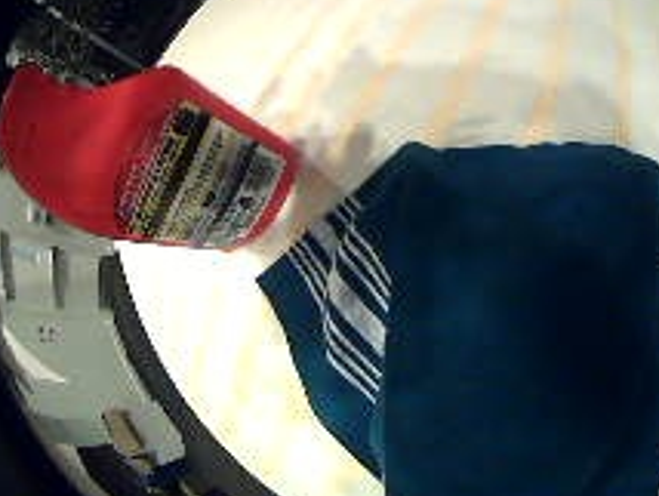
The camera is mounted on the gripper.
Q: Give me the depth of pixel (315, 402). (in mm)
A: 155mm
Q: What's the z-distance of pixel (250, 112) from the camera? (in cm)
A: 23.5cm
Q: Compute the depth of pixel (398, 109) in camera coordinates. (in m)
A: 0.148m
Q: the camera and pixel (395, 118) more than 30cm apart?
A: nope
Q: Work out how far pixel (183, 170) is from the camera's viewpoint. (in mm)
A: 115mm
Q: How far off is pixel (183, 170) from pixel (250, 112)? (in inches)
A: 6.4in
